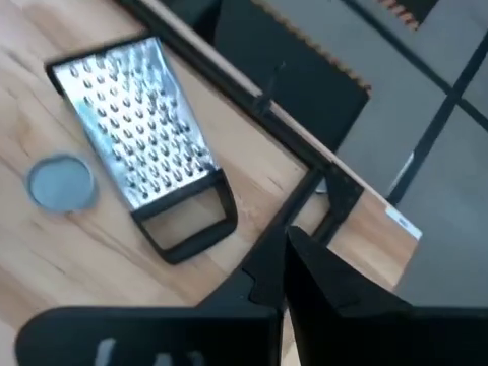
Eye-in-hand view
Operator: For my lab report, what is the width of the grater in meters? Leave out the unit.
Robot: 0.11
